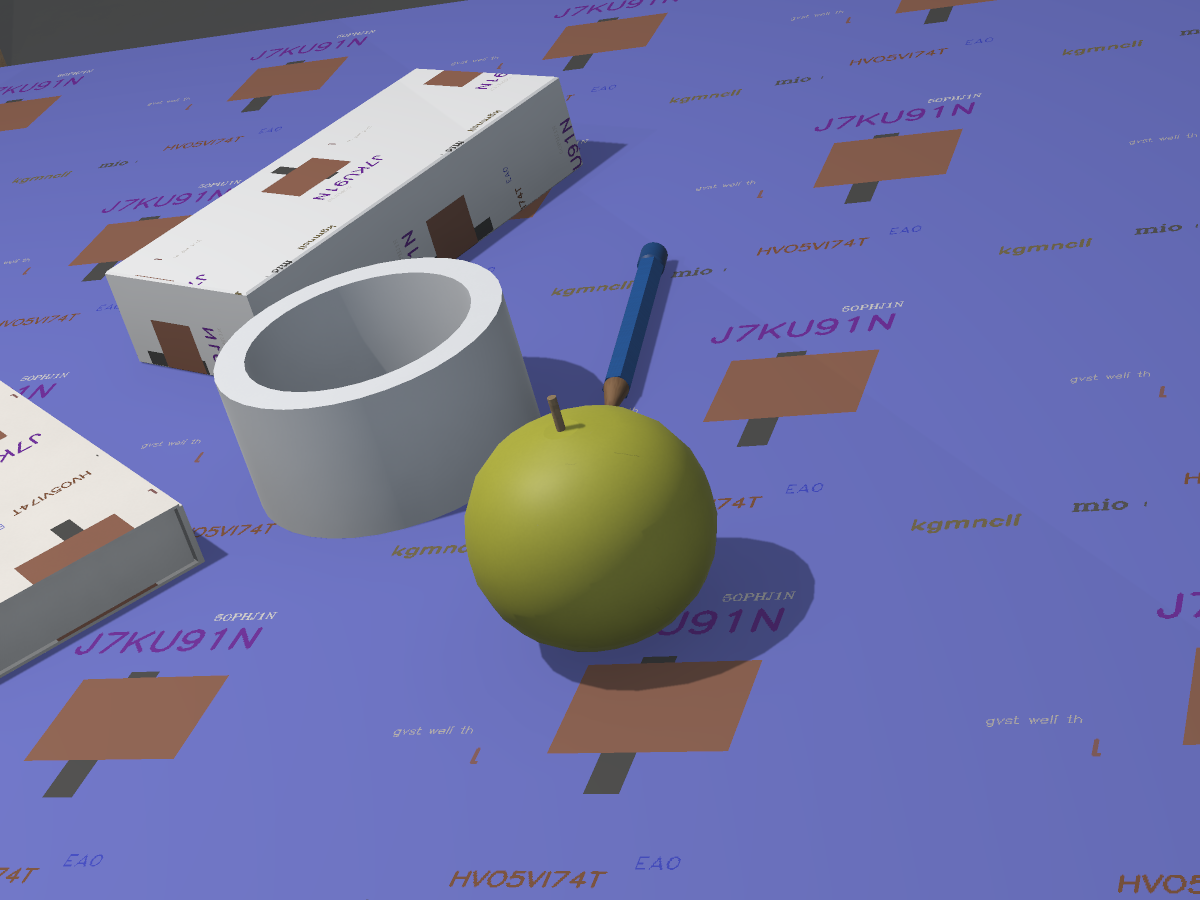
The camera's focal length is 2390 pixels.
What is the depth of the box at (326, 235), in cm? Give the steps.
Physical span ≈ 19.7 cm
Edge pixels: (139, 358), (559, 82)
Span in the image = sqrt((559 - 139)^2 + (358 - 82)^2) = 503 px
Distance = focal length * physical span / span in the image = 2390 * 19.7 / 503 = 93.6 cm
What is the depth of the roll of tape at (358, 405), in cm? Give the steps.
Physical span ≈ 9.4 cm
Edge pixels: (239, 445), (520, 352)
Span in the image = sqrt((520 - 239)^2 + (445 - 352)^2) = 296 px
Distance = focal length * physical span / span in the image = 2390 * 9.4 / 296 = 75.9 cm
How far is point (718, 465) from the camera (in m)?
0.733
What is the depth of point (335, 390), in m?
0.734
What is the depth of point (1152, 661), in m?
0.597
